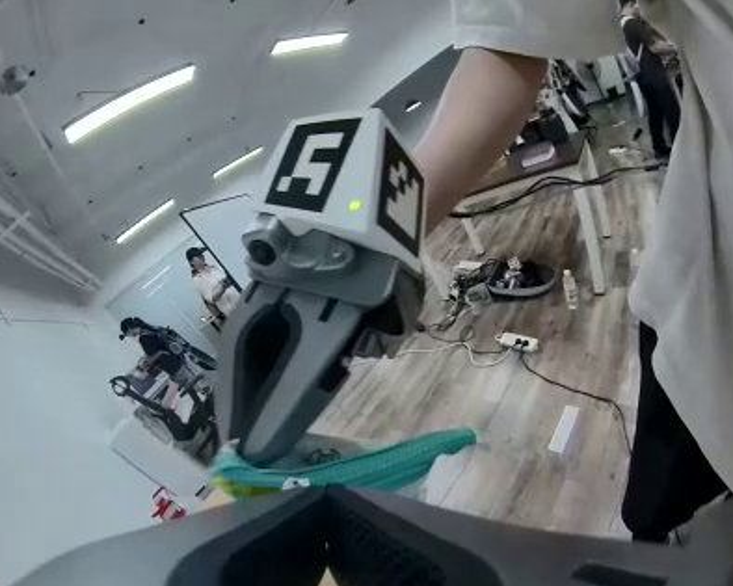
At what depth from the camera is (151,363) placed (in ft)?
8.233

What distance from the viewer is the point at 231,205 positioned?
94.54 inches

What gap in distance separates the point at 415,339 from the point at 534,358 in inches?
34.05

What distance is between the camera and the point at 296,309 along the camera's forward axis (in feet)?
0.497

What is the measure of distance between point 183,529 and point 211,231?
2.284m

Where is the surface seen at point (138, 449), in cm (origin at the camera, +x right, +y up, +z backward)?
(-167.4, -110.8, -143.8)

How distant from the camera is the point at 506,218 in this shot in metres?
2.915

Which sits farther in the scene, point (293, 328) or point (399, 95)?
point (399, 95)

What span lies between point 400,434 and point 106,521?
1621 millimetres

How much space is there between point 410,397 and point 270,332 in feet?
5.079

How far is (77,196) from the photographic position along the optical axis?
2.908 meters

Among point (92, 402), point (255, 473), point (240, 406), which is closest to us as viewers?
point (255, 473)

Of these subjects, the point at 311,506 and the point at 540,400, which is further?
the point at 540,400

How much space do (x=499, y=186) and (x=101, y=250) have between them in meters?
5.592

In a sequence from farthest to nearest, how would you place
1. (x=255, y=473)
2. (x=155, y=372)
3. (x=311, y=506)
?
(x=155, y=372)
(x=255, y=473)
(x=311, y=506)

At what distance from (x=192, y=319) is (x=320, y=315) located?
527.6 centimetres

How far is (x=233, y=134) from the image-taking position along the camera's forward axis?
5.067m

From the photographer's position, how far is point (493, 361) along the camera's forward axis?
4.837 ft

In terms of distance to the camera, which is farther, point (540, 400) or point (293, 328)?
point (540, 400)

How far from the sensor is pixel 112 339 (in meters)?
3.384

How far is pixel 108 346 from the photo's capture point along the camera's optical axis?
3.164 meters

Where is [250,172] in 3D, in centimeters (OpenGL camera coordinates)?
(-230.6, 259.1, -544.9)

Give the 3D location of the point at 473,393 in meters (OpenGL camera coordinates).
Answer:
(0.563, -0.497, -1.366)
